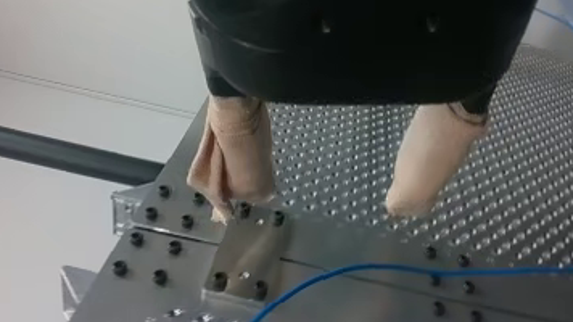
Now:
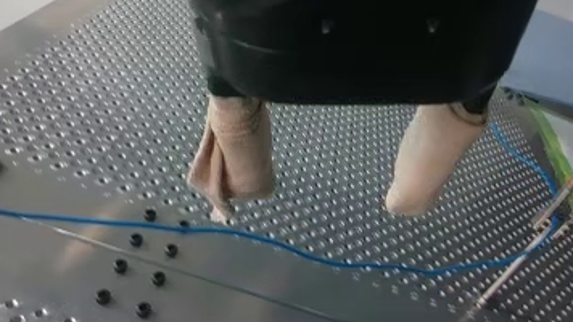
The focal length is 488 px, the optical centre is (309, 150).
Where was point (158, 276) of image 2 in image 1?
[472, 311]
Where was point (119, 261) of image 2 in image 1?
[435, 300]
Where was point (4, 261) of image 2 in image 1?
[343, 312]
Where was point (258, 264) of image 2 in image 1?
[546, 289]
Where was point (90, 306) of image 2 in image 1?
out of view
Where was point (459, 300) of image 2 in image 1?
out of view
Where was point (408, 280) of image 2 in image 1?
out of view
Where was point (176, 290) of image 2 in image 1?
out of view
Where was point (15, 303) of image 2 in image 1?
out of view
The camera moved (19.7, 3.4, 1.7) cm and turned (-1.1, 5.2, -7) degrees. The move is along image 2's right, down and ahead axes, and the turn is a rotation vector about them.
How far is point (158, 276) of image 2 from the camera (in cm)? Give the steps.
Same point in image 1: (472, 311)
Lens distortion: small
Without the rotation = (472, 311) rotated by (1.1, -5.2, 7) degrees = (404, 312)
Disparity in x = 404 - 158 = 246 px
Pixels from centre = 404 - 309 = 95 px
Depth = (focal length * move right - pixels from centre * move ahead) / disparity = (488 * 19.7 - 95 * 1.7) / 246 = (9613.6 - 161.5) / 246 = 9452.1 / 246 = 38.4 cm
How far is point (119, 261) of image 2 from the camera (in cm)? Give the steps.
Same point in image 1: (435, 300)
Lens distortion: small
Without the rotation = (435, 300) rotated by (1.1, -5.2, 7) degrees = (370, 299)
Disparity in x = 370 - 119 = 251 px
Pixels from centre = 370 - 309 = 61 px
Depth = (focal length * move right - pixels from centre * move ahead) / disparity = (488 * 19.7 - 61 * 1.7) / 251 = (9613.6 - 103.7) / 251 = 9509.9 / 251 = 37.9 cm
